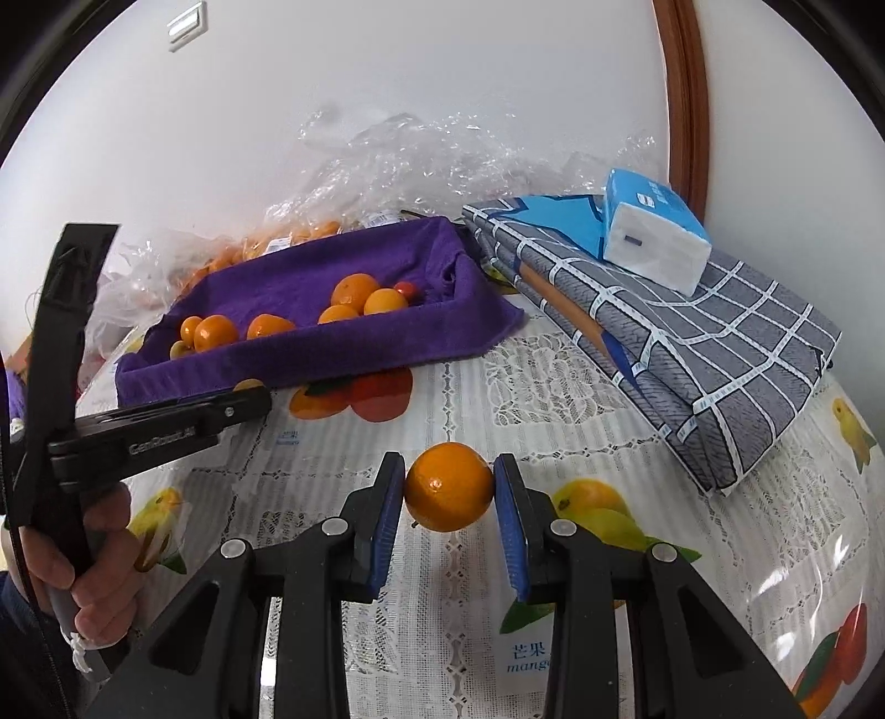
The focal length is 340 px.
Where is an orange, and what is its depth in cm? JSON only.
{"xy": [449, 490], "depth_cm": 10.5}
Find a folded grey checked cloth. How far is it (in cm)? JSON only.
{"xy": [692, 332], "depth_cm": 17.8}
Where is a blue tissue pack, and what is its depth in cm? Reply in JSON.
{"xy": [653, 238], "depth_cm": 21.4}
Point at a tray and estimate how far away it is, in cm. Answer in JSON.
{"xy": [310, 365], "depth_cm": 21.3}
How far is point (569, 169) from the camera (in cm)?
41.4
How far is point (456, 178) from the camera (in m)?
0.41
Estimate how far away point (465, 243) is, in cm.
34.3
